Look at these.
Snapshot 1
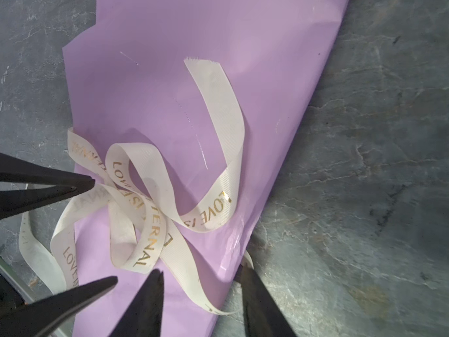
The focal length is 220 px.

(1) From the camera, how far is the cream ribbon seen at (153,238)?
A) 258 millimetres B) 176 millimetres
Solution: B) 176 millimetres
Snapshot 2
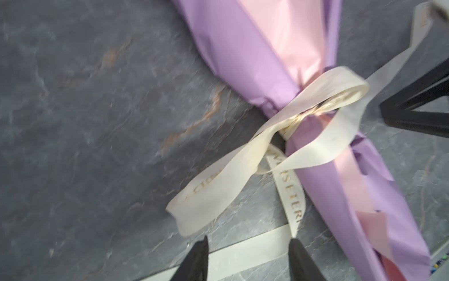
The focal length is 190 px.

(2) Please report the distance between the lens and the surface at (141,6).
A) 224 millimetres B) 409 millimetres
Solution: A) 224 millimetres
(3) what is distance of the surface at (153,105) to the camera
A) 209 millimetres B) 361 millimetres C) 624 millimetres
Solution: A) 209 millimetres
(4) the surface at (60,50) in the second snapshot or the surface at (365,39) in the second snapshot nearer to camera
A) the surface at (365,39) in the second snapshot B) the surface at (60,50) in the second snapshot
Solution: B) the surface at (60,50) in the second snapshot
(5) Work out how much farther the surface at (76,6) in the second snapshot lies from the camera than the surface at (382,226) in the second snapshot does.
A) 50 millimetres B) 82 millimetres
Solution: B) 82 millimetres
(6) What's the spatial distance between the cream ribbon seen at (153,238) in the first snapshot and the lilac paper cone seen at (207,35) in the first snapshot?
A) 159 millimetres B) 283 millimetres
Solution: A) 159 millimetres
